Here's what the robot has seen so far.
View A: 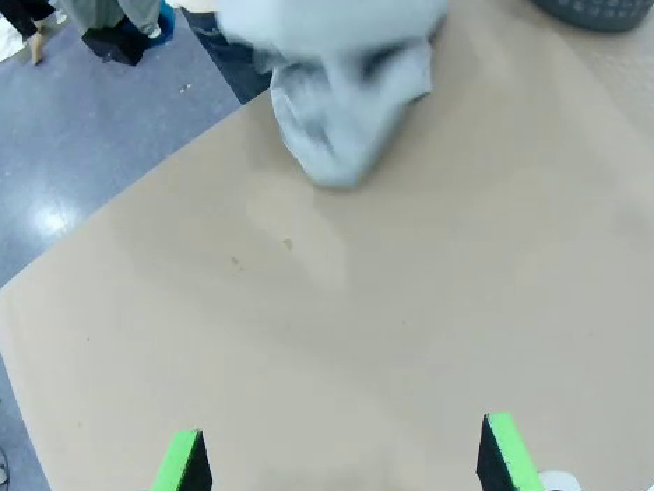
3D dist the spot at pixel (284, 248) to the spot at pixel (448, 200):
6.7in
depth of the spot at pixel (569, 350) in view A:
16.2in
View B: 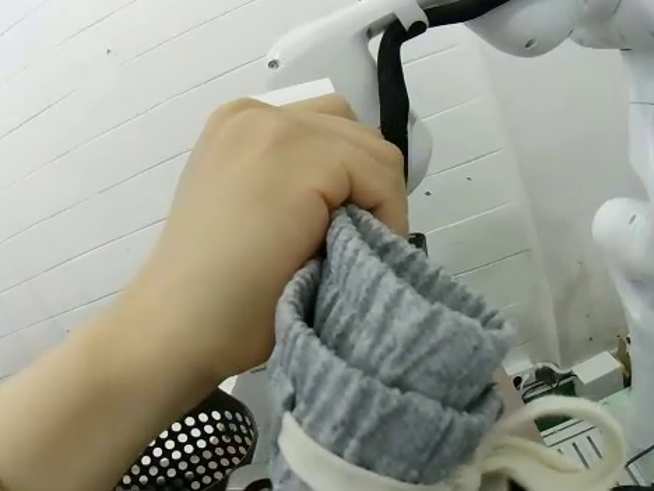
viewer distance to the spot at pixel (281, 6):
63.4in
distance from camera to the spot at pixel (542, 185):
65.3in
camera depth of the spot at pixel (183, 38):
63.8in
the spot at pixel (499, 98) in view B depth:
62.3in
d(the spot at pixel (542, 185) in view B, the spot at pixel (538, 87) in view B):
13.3in
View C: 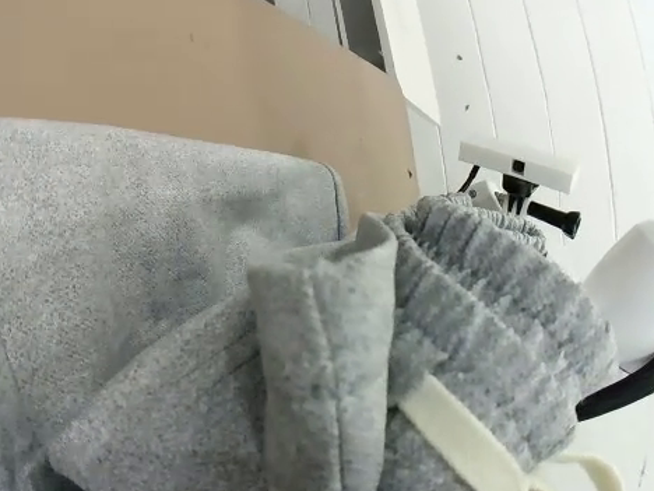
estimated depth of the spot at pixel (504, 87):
61.1in
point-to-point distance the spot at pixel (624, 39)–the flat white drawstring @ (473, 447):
71.2in
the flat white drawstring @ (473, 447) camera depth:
3.3in
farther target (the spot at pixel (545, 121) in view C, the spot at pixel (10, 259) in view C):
The spot at pixel (545, 121) in view C
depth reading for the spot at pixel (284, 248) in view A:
19.6in
